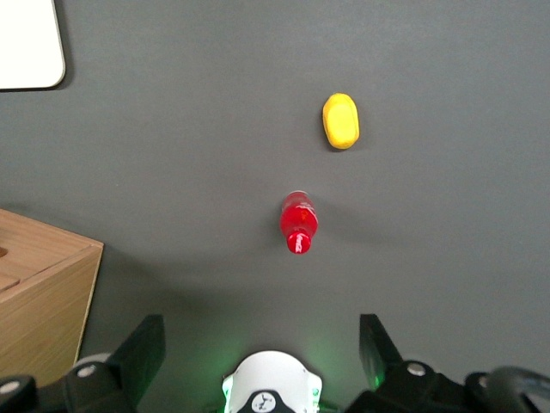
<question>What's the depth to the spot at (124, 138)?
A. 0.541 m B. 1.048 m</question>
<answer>A. 0.541 m</answer>
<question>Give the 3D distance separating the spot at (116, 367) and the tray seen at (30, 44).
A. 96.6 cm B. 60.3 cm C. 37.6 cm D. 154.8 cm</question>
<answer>B. 60.3 cm</answer>
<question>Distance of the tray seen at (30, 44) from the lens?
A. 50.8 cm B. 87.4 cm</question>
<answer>A. 50.8 cm</answer>
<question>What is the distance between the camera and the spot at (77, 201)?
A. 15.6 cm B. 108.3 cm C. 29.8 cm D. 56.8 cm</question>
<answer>D. 56.8 cm</answer>
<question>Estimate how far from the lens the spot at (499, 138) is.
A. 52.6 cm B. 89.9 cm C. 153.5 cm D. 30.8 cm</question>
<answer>A. 52.6 cm</answer>
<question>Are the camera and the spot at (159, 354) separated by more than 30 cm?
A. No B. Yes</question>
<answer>A. No</answer>
